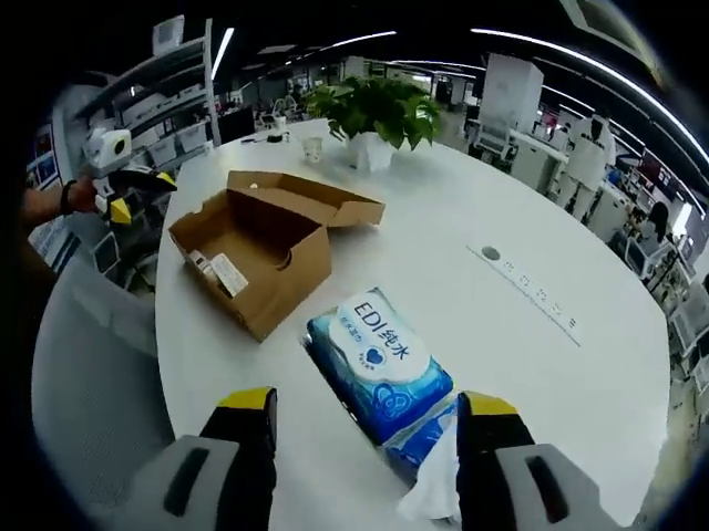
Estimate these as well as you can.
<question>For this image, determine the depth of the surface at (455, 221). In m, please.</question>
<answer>About 0.476 m.</answer>
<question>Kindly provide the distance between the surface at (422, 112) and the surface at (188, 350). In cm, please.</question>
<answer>About 71.5 cm.</answer>
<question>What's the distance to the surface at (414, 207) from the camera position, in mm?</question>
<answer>About 504 mm.</answer>
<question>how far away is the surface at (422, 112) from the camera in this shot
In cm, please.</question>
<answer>About 47.6 cm.</answer>
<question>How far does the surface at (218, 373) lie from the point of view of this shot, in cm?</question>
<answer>About 24.3 cm.</answer>
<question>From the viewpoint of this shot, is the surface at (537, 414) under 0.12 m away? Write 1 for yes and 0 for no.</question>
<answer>0</answer>
